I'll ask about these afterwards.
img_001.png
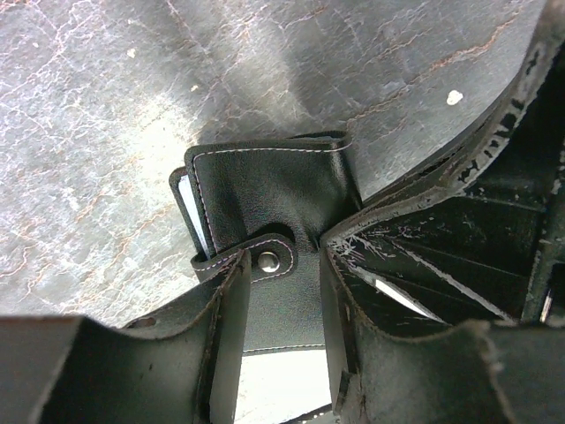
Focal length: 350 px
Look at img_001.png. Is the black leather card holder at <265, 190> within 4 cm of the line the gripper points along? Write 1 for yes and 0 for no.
1

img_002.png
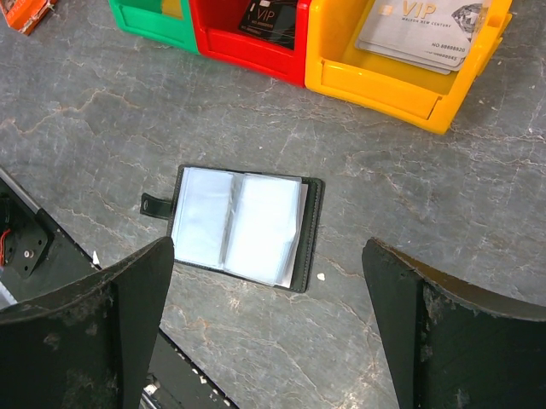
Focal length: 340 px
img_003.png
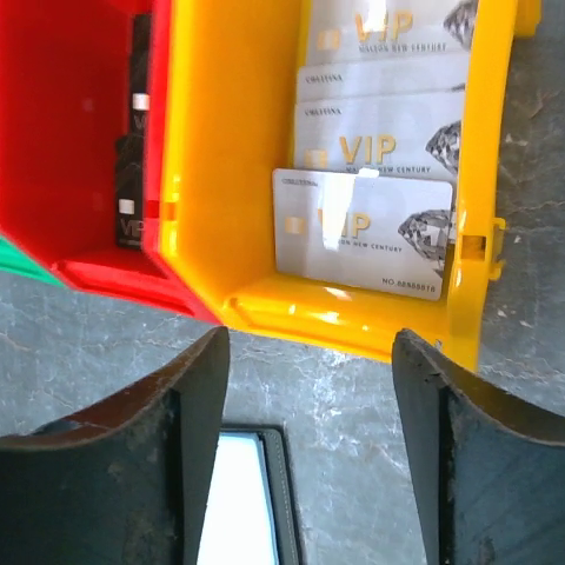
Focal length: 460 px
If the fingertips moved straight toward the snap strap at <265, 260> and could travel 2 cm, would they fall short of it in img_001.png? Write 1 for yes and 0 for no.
0

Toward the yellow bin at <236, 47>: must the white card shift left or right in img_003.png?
left

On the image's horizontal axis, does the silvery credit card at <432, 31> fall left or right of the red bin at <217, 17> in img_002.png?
right

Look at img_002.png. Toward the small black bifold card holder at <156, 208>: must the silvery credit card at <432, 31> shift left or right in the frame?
left

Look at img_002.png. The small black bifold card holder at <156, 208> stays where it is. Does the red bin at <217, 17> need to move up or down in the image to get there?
down

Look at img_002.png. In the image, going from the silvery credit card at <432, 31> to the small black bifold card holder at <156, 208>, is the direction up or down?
down

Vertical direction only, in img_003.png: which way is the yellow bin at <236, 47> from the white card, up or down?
up

